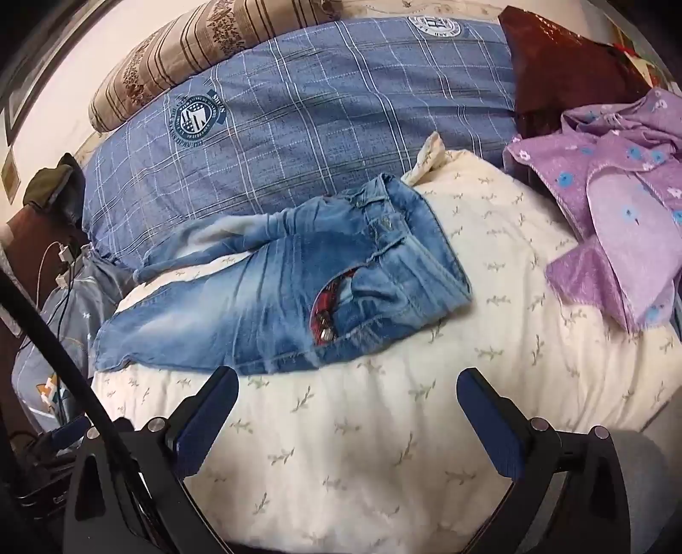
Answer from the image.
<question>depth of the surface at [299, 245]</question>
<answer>30.8 cm</answer>
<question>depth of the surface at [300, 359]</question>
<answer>21.3 cm</answer>
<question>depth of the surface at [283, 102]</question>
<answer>39.0 cm</answer>
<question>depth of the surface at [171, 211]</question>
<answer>48.7 cm</answer>
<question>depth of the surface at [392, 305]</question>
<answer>19.9 cm</answer>
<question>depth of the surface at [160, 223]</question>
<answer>49.7 cm</answer>
